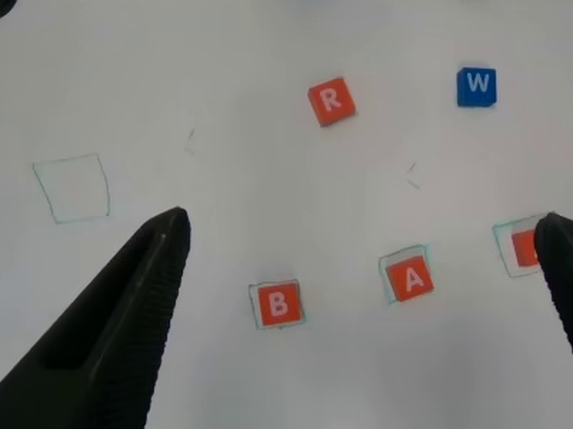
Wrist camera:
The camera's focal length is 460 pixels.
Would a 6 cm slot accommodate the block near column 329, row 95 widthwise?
Yes.

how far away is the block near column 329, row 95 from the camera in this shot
37.3 cm.

